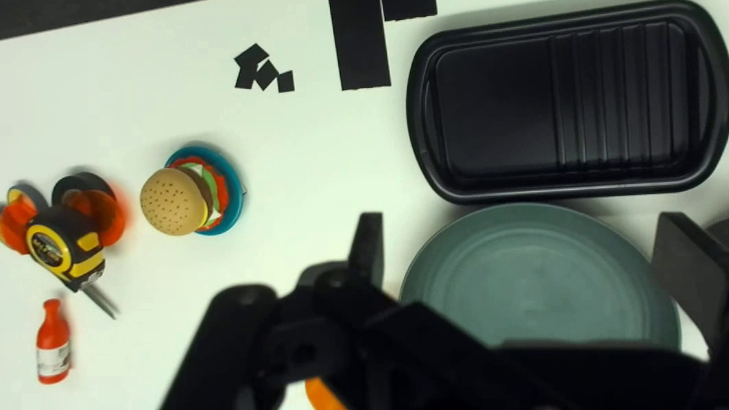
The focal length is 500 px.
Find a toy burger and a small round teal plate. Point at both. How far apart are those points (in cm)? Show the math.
Toy burger: pixel (193, 191), depth ≈ 48.2 cm
Small round teal plate: pixel (528, 271), depth ≈ 47.9 cm
Difference across the image ≈ 32.9 cm
Depth difference = 48.2 - 47.9 = 0.3 cm
Total distance = √(difference across the image² + depth difference²) = √(32.9² + 0.3²) = 32.9 cm
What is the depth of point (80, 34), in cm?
53.4
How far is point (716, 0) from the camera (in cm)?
39.3
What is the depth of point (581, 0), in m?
0.415
